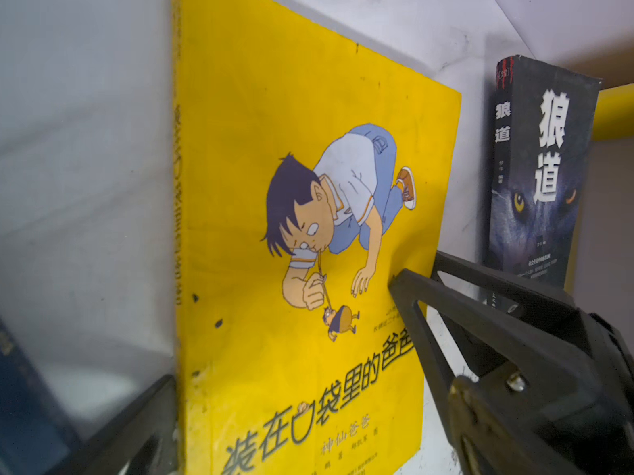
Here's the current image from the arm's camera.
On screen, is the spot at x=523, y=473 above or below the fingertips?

below

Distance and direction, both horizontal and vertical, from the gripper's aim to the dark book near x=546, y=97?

right by 20.3 centimeters / up by 8.3 centimeters

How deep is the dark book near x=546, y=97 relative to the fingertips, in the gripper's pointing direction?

20.0 centimeters

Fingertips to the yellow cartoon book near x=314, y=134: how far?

9.1 centimeters

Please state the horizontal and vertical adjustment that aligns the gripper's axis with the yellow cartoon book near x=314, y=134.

right by 0.1 centimeters / up by 7.3 centimeters

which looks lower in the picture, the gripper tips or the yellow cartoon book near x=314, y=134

the gripper tips

